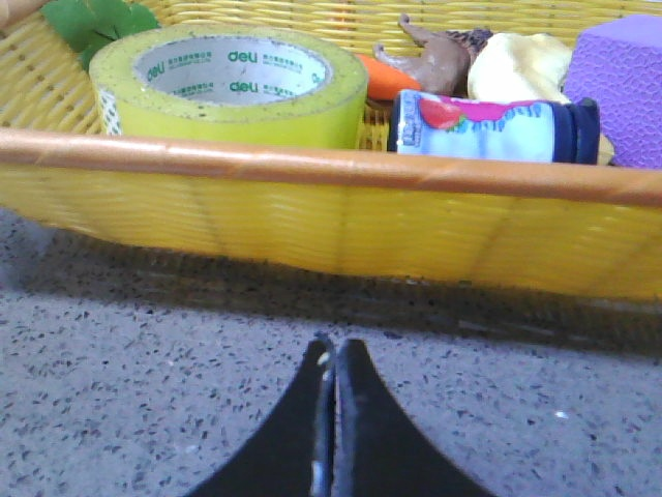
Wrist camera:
Input: How far away from the viewer does the spot at pixel column 71, row 123 sit? Reply in plain English.
Output: It's roughly 0.241 meters from the lens.
Input: Compare the small bottle at column 491, row 126 with the purple block at column 621, row 87: which one is closer to the camera? Reply in plain English.
Output: The small bottle, by the look of it.
Input: what is distance of the tape at column 233, row 87 to the camera
Reply in plain English.
Output: The depth is 0.256 meters.
Input: How far is the spot at pixel column 41, row 50 from me, looking through this camera? Reply in plain English.
Output: Estimated at 0.239 meters.
Input: Compare the depth of the spot at pixel column 364, row 311 and the spot at pixel column 529, row 165; which is closer to the camera? Reply in plain English.
Output: The spot at pixel column 529, row 165, by the look of it.
Input: What is the distance between the camera and the spot at pixel column 364, row 434? Reply in plain English.
Output: The spot at pixel column 364, row 434 sits about 0.077 meters away.
